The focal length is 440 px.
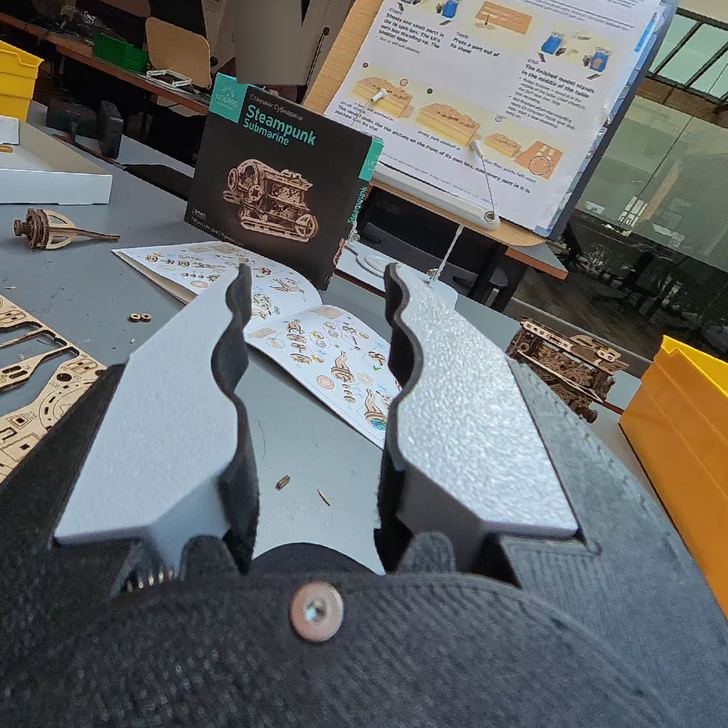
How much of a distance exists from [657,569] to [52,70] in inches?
144.69

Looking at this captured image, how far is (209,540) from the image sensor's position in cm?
6.3

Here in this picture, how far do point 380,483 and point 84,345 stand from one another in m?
0.201

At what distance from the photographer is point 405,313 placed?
0.354 ft

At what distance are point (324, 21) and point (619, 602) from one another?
5193 mm

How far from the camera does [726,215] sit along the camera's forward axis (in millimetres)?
3749

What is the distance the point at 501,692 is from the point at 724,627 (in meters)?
0.031

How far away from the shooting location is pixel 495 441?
80mm

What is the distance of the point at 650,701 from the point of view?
52 mm

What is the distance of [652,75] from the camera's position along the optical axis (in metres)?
3.613

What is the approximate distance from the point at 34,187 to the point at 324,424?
35.9cm

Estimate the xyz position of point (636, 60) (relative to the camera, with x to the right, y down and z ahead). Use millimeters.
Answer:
(291, -331, 465)

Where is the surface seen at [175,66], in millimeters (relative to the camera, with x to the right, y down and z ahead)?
(-934, -1466, 1907)

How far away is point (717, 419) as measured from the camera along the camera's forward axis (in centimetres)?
37.1

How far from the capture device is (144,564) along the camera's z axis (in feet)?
0.210

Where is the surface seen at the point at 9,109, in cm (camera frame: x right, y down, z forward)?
(-45.3, -32.2, 48.0)

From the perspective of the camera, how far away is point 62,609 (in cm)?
5.5
